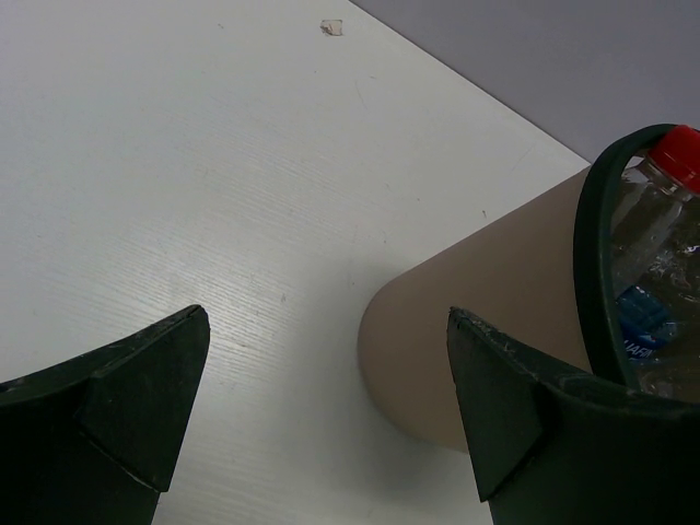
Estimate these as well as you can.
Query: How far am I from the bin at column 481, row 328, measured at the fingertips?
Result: 5.4 cm
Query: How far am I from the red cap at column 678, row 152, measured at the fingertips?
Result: 18.9 cm
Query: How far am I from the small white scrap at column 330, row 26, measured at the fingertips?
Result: 41.9 cm
